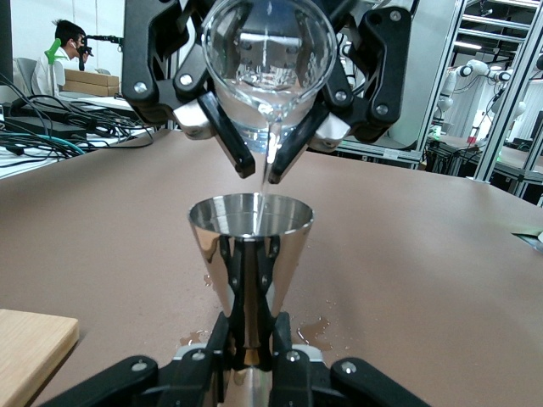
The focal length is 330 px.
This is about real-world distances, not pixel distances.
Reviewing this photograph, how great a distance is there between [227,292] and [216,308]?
0.194 metres

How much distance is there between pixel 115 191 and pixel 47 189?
9.9 cm

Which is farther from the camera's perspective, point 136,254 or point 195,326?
point 136,254

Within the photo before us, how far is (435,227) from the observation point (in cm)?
63.4

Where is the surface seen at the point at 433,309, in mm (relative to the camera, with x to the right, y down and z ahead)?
(178, 114, 364)

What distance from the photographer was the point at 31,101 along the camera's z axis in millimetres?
900

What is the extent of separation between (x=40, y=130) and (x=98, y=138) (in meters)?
0.141

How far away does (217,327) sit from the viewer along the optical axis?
0.144 meters

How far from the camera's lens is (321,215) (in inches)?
23.54

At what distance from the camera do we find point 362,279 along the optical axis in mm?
403

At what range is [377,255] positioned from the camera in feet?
1.551

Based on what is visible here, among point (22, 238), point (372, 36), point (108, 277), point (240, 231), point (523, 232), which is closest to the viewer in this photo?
point (240, 231)

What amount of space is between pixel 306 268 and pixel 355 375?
0.303m

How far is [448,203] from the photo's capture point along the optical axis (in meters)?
0.827

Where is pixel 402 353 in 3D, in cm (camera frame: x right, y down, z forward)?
(11.4, 13.0, 29.1)

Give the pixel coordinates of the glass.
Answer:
(270,59)

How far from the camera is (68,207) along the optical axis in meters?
0.468

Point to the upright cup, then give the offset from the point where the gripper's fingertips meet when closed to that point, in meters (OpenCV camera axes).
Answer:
(250, 255), offset (0.002, -0.045, -0.046)

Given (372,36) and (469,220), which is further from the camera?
(469,220)
